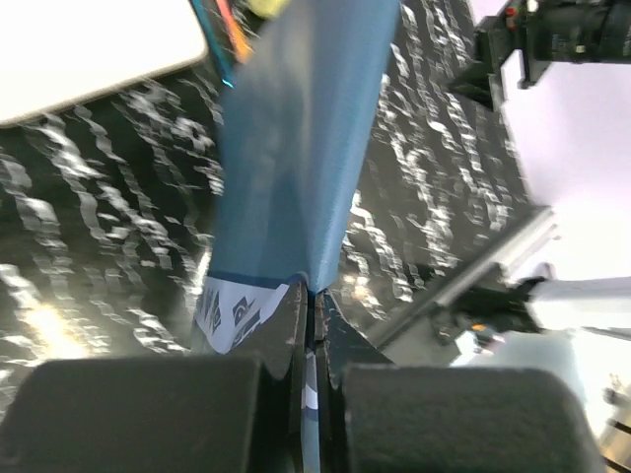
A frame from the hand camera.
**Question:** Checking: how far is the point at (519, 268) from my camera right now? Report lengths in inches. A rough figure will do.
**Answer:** approximately 31 in

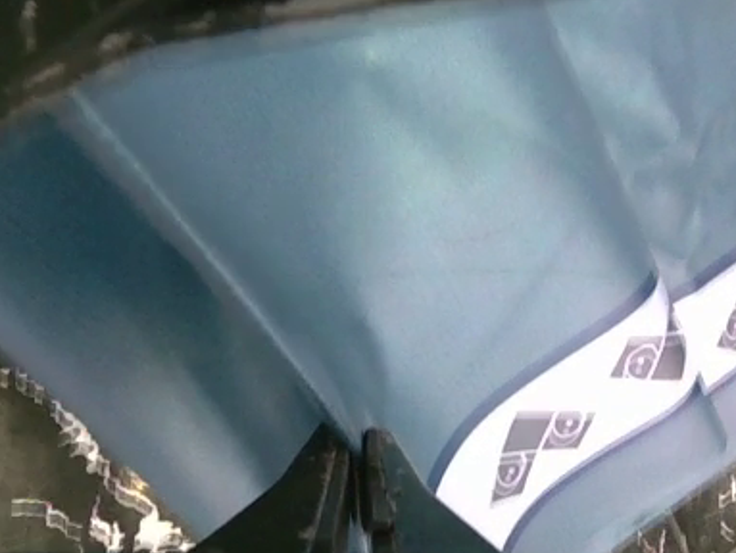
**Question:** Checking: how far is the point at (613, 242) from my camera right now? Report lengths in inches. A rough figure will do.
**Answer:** approximately 9 in

